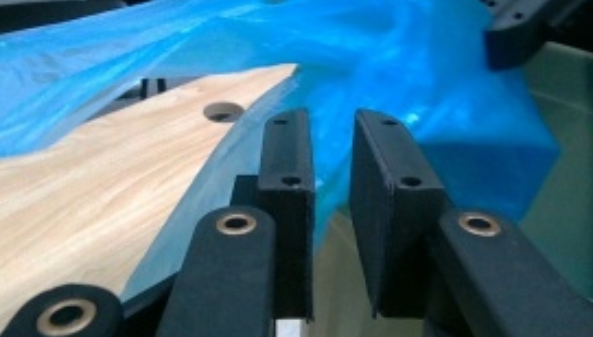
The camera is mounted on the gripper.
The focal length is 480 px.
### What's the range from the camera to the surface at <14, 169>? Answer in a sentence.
Looking through the camera, the surface at <14, 169> is about 44.4 cm away.

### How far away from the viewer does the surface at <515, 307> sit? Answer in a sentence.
From the viewpoint of this photo, the surface at <515, 307> is 5.7 cm away.

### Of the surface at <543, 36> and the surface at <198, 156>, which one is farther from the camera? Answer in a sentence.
Comparing the surface at <543, 36> and the surface at <198, 156>, the more distant object is the surface at <198, 156>.

